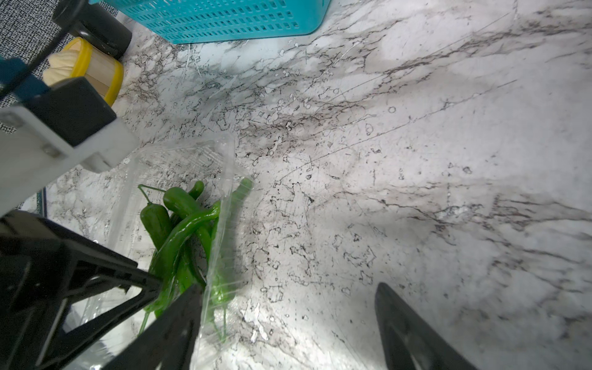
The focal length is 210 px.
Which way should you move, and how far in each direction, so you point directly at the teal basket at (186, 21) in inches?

left: 5.4 inches, up: 5.5 inches

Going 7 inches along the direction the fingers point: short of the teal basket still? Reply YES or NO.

YES

